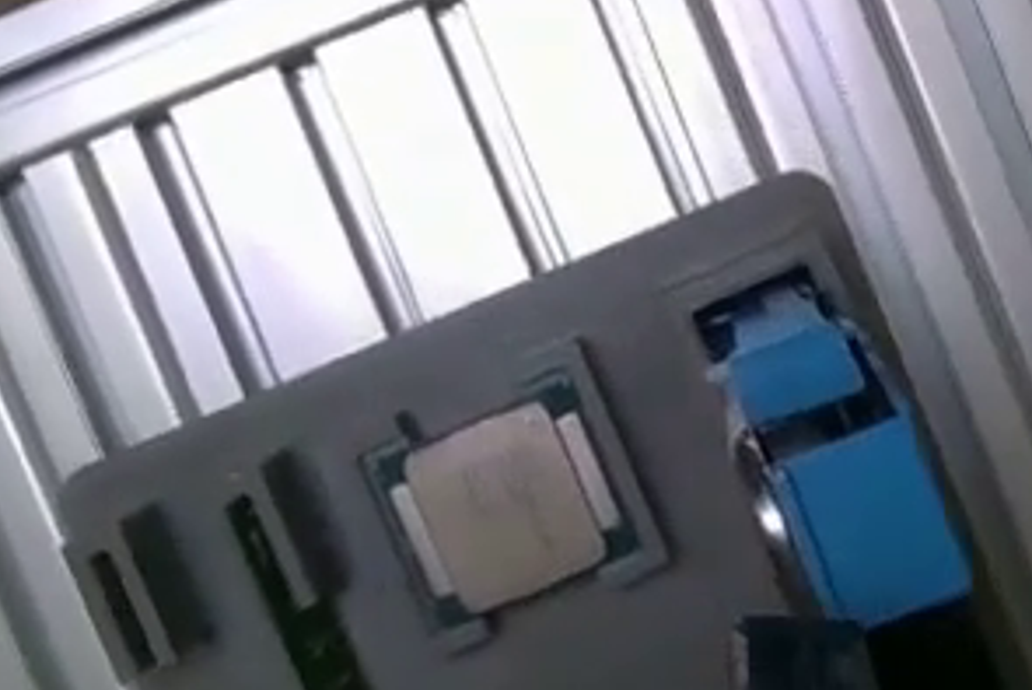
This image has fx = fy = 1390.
(1) Would the small chip make it through a 1 in-wide passage? Write 1 for yes and 0 for no.
Solution: 0
